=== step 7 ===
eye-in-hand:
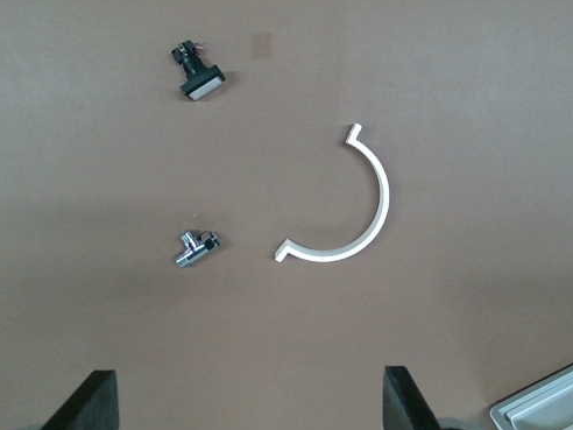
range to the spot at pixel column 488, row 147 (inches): 22
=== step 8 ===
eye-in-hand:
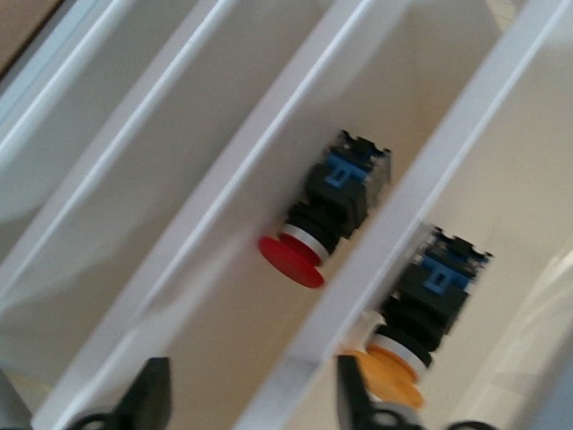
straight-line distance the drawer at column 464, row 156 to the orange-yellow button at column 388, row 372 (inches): 4
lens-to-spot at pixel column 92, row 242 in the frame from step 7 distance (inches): 23
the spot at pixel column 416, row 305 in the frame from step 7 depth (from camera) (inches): 23
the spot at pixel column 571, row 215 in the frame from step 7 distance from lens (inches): 23
